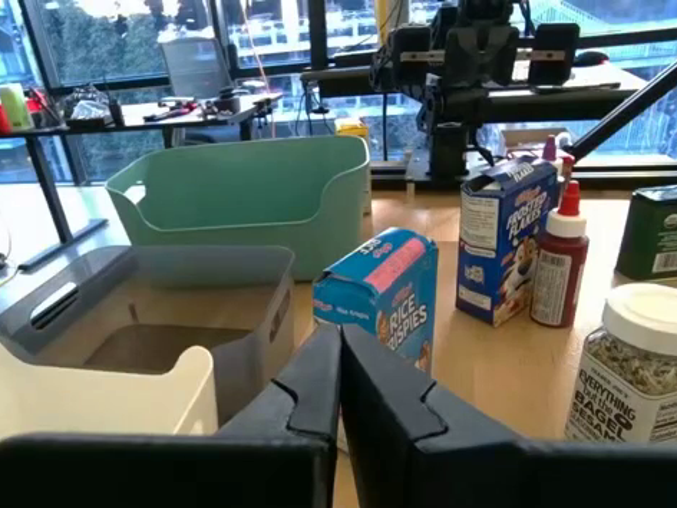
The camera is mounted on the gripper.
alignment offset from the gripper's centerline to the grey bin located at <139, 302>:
left: 16 centimeters, down: 13 centimeters
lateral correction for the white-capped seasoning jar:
right: 15 centimeters
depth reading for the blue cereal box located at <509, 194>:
35 centimeters
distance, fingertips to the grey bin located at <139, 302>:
38 centimeters
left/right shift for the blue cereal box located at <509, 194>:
right: 15 centimeters
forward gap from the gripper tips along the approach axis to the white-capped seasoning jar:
9 centimeters
